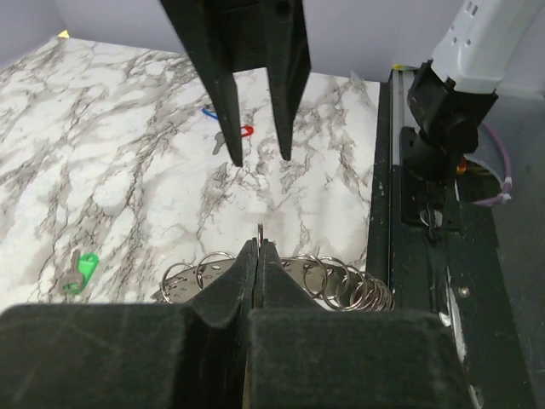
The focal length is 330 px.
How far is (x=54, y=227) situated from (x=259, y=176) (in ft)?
0.86

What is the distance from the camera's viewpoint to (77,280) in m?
0.35

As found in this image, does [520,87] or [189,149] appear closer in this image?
[189,149]

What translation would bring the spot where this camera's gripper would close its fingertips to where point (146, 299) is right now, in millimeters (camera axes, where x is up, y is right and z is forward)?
(-75, -125, 192)

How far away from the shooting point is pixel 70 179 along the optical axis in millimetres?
449

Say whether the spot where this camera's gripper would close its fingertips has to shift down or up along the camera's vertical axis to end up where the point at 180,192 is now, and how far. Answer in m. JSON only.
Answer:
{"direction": "up", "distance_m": 0.039}

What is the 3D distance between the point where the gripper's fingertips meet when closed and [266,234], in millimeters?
250

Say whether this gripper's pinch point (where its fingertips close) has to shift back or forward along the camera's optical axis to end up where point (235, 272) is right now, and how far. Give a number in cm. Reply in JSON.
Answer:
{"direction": "back", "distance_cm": 4.4}

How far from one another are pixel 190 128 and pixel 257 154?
12.5cm

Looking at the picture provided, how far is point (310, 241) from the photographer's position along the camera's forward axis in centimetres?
39.4

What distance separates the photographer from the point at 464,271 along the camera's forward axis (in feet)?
1.22

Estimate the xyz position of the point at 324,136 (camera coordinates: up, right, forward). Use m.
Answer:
(0.113, 0.079, 0.525)

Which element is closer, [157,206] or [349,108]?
[157,206]

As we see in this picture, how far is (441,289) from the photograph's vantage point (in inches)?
14.13

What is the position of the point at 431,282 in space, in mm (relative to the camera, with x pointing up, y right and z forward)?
(-81, 172, 364)

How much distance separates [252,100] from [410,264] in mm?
377

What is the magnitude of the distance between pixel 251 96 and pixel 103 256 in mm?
367

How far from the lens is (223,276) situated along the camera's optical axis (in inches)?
4.00

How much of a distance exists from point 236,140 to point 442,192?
1.121 feet

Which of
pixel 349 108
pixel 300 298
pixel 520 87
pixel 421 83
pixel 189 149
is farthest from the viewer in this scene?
pixel 520 87

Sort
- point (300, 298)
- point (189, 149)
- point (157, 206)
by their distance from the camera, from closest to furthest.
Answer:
point (300, 298)
point (157, 206)
point (189, 149)

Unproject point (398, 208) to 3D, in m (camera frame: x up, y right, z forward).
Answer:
(0.000, 0.161, 0.434)

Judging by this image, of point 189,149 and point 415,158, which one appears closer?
point 415,158

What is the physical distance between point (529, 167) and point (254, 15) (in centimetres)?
48.5

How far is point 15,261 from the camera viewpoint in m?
0.37

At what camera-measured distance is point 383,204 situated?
44.3cm

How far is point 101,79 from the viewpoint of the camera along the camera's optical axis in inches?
24.38
